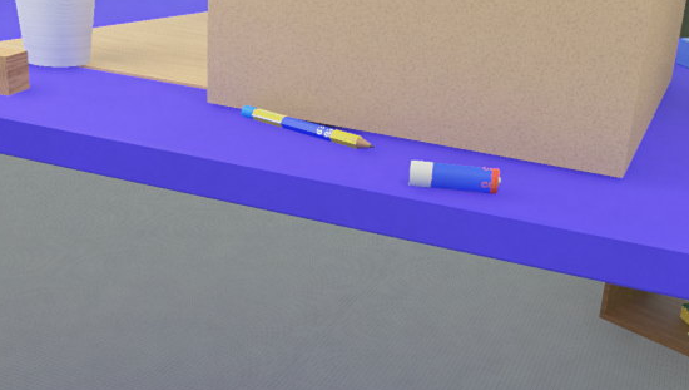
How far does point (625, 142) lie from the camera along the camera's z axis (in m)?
0.498

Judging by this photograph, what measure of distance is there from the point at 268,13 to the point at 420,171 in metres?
0.184

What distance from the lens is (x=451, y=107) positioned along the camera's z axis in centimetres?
54.0

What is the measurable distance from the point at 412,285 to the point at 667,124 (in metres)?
1.659

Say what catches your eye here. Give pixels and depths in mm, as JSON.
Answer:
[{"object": "battery", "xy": [455, 177], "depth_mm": 463}, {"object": "pencil", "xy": [306, 128], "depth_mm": 557}]

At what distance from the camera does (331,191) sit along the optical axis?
47.8 centimetres

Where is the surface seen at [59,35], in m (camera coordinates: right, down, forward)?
(-0.227, -0.127, 0.691)

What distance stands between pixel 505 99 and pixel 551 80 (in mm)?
32

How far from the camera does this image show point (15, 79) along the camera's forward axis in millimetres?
616

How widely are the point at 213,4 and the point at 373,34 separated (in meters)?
0.123

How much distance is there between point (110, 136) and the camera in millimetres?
533

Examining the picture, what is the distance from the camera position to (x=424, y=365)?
1.893 meters

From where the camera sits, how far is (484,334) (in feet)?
6.708

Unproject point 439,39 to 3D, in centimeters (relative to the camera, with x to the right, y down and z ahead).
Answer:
(6.0, -9.9, 53.1)

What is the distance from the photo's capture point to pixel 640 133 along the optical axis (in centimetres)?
57.8
